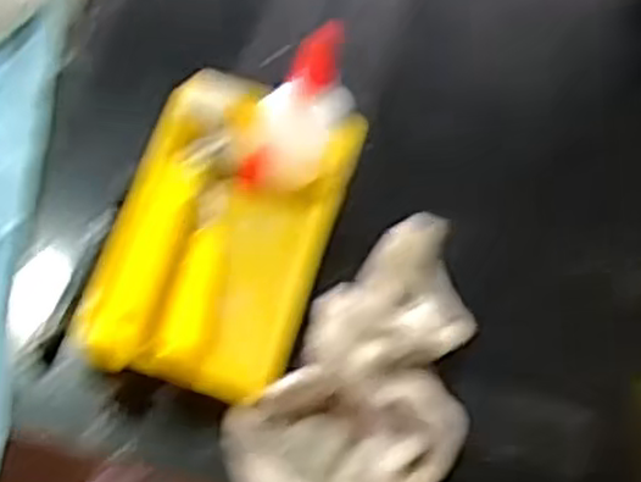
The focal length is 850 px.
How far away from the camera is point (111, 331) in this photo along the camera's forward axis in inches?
18.46

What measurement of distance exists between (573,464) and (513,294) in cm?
11.9

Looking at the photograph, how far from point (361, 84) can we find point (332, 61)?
6.36 inches

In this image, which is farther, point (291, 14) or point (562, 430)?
point (291, 14)

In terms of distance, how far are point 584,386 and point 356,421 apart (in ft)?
0.542

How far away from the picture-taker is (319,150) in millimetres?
550

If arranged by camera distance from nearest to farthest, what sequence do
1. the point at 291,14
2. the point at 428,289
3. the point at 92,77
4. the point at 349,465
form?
the point at 349,465 < the point at 428,289 < the point at 92,77 < the point at 291,14

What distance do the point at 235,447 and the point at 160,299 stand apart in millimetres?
97

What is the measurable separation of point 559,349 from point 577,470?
81mm

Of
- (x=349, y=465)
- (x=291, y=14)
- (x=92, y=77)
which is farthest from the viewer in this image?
(x=291, y=14)

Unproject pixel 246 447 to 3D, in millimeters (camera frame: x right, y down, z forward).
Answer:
(-41, 117, 474)

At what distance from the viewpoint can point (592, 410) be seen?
55.9 cm

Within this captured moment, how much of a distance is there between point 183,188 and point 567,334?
26.9 cm

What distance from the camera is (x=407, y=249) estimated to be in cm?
53.1

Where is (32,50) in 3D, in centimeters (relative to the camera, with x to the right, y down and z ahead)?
(-20.2, -13.4, 59.0)

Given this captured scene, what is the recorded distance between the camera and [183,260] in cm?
51.3

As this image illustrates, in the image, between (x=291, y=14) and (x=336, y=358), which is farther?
(x=291, y=14)

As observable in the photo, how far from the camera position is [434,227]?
0.537 metres

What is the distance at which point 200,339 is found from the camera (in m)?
0.487

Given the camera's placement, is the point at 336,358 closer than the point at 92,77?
Yes

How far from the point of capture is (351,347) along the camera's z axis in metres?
0.473

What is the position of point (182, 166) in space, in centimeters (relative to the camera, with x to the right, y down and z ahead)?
(-8.7, -4.7, 53.6)

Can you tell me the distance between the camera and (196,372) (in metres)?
0.478
